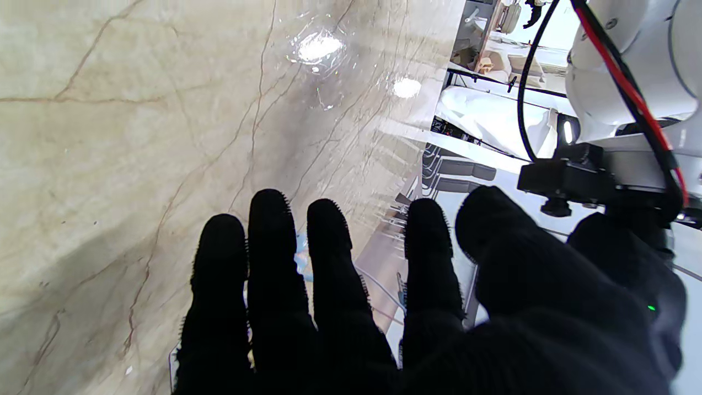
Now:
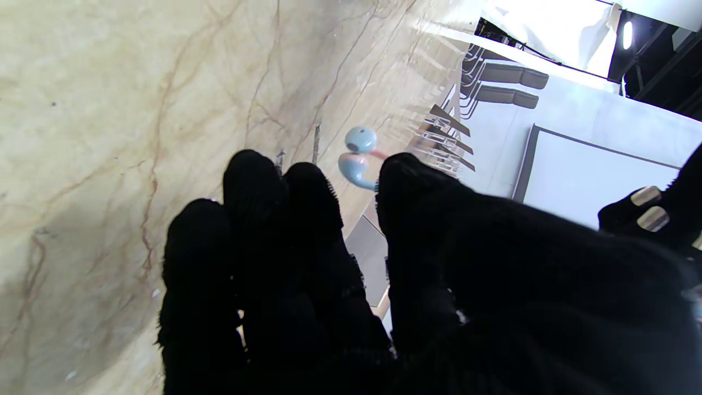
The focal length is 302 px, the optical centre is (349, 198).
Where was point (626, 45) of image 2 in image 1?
[568, 140]
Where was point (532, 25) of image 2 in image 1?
[486, 125]
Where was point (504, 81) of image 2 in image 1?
[459, 174]
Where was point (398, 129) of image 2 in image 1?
[366, 216]
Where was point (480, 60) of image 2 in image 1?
[437, 157]
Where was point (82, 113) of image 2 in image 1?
[110, 227]
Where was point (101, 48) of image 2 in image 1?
[131, 187]
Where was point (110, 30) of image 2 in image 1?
[139, 176]
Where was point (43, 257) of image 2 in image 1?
[56, 332]
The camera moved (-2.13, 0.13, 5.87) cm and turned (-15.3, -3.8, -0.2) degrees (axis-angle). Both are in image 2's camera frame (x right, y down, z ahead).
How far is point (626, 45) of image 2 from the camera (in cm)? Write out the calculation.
In image 1: (568, 140)
Lens distortion: small
With the camera's turn undone = (568, 140) rotated by (15.3, 3.8, 0.2) degrees = (624, 44)
Shift in x = 624 − 626 = -2 px, too small to triangulate
Depth ≈ 364.1 cm
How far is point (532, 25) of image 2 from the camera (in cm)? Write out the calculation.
In image 1: (486, 125)
Lens distortion: small
With the camera's turn undone = (486, 125) rotated by (15.3, 3.8, 0.2) degrees = (529, 27)
Shift in x = 529 − 532 = -3 px, too small to triangulate
Depth ≈ 327.3 cm
